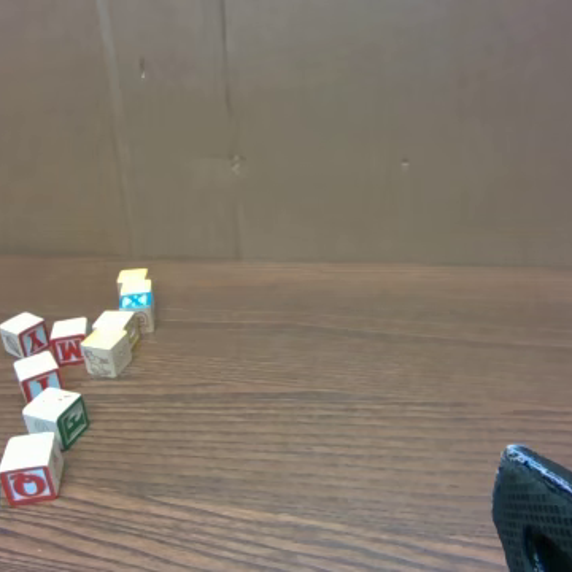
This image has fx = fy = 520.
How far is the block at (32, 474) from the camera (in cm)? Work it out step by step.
Actual span ≈ 4.1 cm
Edges: (25, 436), (37, 502)
Apparent span = sqrt((37 - 25)^2 + (502 - 436)^2) = 67 px
Depth = focal length * actual span / apparent span = 520 * 4.1 / 67 = 31.8 cm
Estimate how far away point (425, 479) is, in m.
0.319
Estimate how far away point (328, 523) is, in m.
0.296
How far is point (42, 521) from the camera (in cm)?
31.1
